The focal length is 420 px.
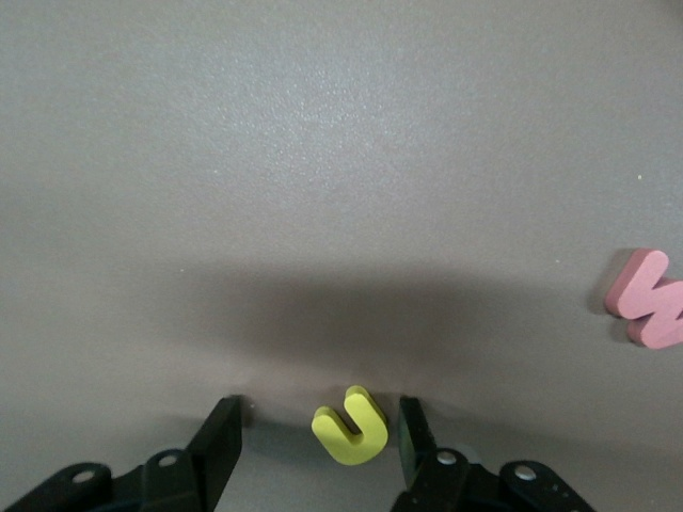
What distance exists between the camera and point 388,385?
0.153 metres

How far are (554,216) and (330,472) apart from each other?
0.126 m

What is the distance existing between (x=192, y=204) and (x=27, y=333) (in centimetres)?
8.0

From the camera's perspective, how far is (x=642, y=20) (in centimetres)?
13.7

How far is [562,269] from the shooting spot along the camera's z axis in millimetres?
148

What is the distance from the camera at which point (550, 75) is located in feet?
0.458

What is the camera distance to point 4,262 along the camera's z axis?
150 mm

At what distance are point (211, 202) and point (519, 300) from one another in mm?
116

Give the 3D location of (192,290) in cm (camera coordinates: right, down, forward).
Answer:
(-5.5, 1.1, 15.0)

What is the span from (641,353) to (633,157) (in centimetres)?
7.1

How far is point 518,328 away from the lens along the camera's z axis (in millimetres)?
150

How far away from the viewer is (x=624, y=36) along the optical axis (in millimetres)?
138

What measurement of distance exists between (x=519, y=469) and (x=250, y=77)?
14.4cm

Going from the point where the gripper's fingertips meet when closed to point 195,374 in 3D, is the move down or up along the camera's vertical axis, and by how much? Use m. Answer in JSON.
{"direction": "up", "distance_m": 0.020}

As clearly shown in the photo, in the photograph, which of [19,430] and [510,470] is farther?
[19,430]

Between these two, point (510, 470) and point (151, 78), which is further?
point (151, 78)

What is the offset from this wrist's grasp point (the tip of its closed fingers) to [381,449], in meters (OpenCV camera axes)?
(0.024, 0.010, -0.008)

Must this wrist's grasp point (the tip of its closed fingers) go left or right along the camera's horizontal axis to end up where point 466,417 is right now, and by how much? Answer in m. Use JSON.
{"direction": "right", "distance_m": 0.056}

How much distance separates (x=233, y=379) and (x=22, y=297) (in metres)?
0.083

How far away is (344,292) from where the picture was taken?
14.9 cm

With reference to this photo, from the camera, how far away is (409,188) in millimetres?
145

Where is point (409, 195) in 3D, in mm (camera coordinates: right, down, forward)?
(23, -23, 145)

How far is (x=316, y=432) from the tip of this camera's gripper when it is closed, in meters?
0.016

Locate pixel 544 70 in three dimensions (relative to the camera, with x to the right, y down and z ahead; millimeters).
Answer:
(68, -65, 140)
